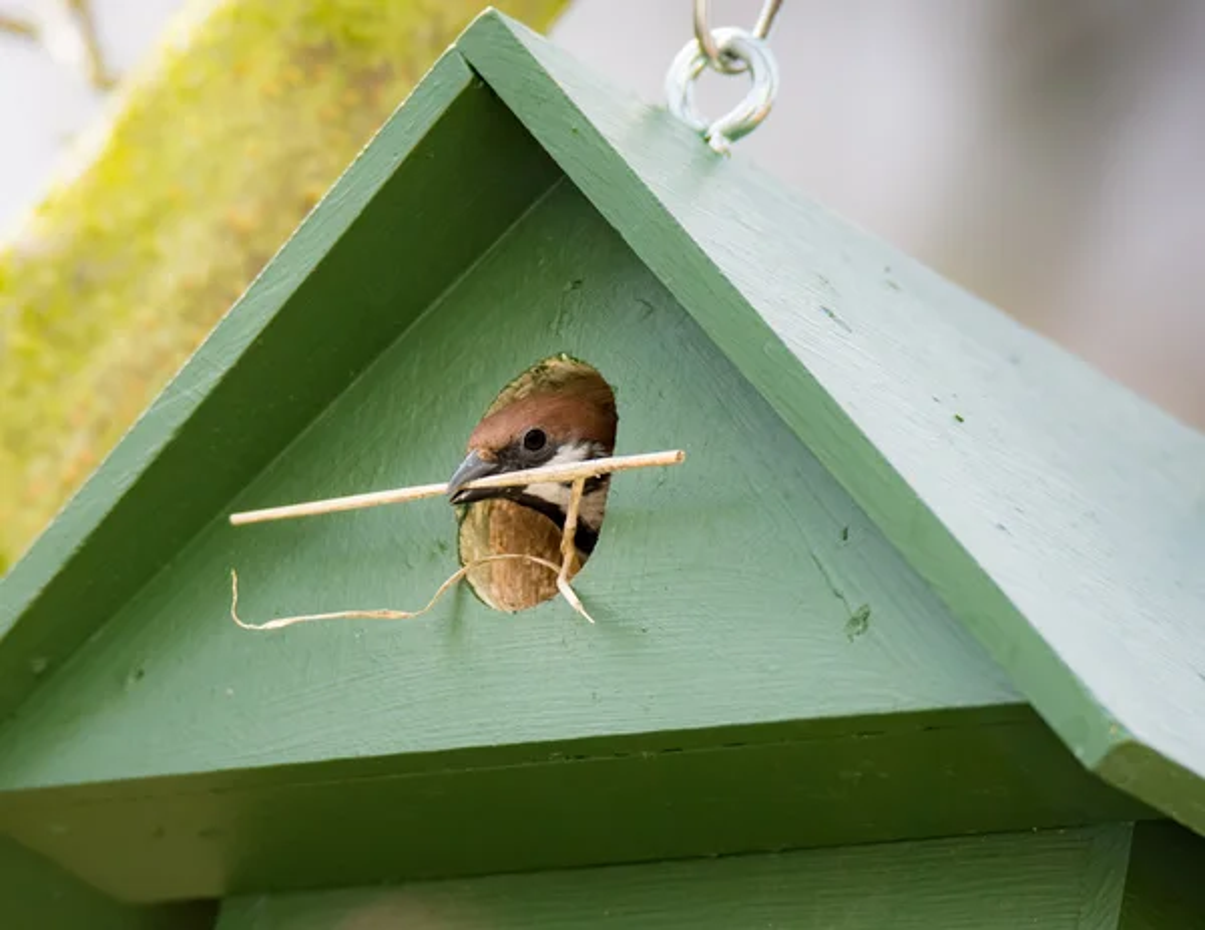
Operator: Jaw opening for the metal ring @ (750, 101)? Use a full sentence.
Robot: The estimated width of the metal ring @ (750, 101) is 1.4 cm.
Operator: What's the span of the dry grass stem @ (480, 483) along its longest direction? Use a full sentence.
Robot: The true length of the dry grass stem @ (480, 483), not its pixel size, is 5.4 cm.
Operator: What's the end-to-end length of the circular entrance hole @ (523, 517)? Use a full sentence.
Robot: The overall length of the circular entrance hole @ (523, 517) works out to 3.6 cm.
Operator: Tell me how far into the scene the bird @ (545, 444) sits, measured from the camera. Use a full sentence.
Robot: The camera is separated from the bird @ (545, 444) by 35.5 cm.
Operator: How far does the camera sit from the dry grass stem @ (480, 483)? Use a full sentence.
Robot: The range from the camera to the dry grass stem @ (480, 483) is 32.4 cm.
